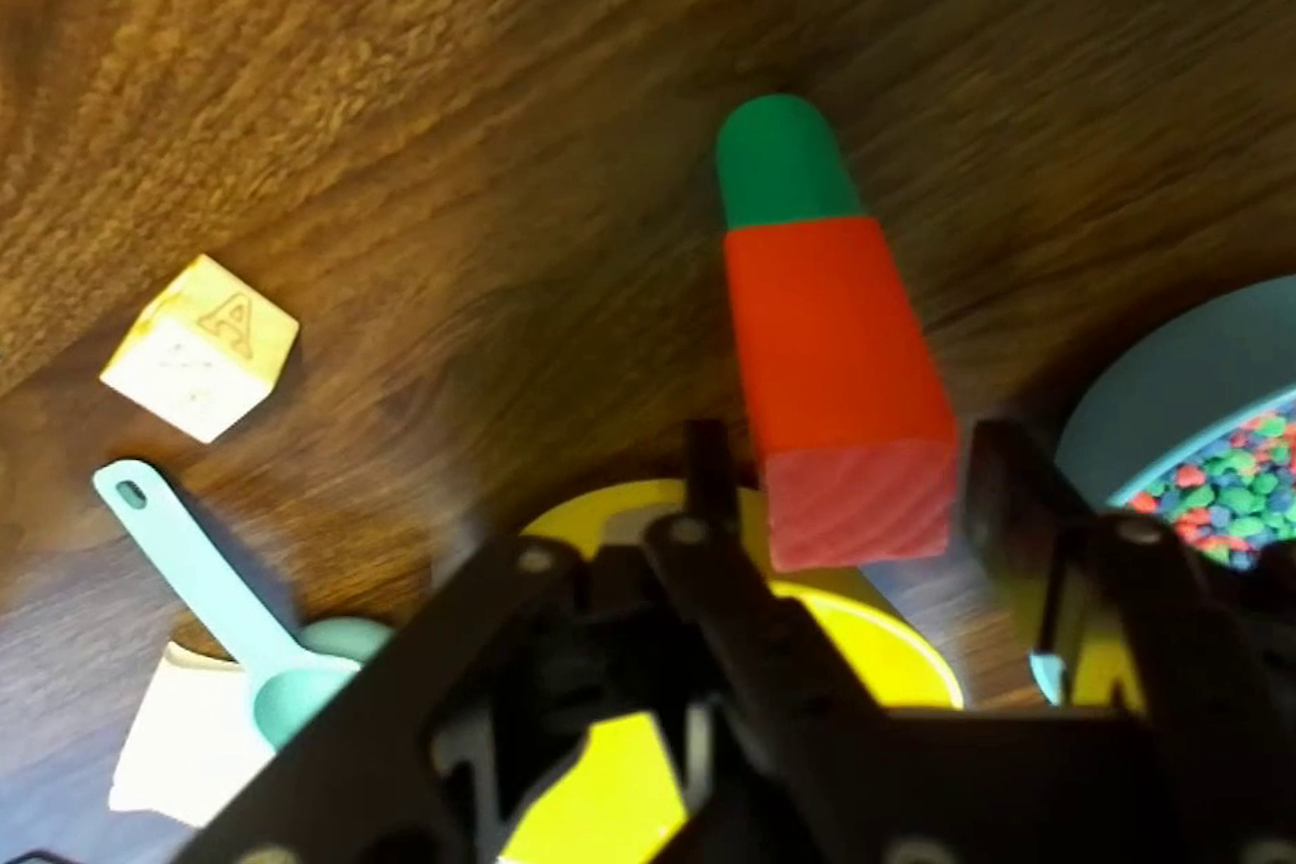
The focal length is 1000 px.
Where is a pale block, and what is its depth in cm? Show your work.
Pixel: (195, 366)
Edges: (161, 418), (250, 288)
Size in pixels = √((250 − 161)² + (418 − 288)²) = 158 px
True size ≈ 3.9 cm
Depth = focal length × true size / size in pixels = 1000 × 3.9 / 158 = 24.7 cm
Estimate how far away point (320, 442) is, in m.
0.306
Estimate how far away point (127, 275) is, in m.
0.263
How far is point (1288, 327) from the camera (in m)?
0.244
